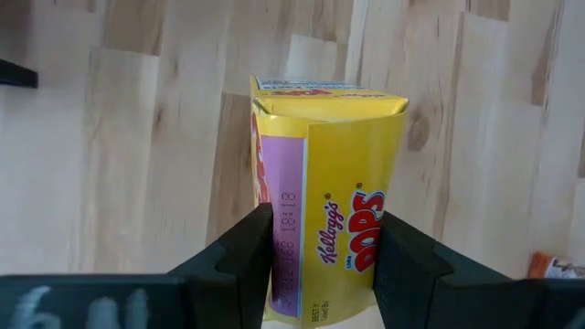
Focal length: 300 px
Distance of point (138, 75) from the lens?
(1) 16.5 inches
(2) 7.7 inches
2
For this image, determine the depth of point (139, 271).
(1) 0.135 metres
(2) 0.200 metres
2
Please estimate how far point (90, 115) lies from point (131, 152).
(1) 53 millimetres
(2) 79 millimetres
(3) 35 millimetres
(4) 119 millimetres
3
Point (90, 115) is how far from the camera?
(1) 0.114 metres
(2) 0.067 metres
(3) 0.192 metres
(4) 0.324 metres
3
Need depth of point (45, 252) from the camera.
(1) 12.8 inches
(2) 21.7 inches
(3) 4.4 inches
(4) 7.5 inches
4
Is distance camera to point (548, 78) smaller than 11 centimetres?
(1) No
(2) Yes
1
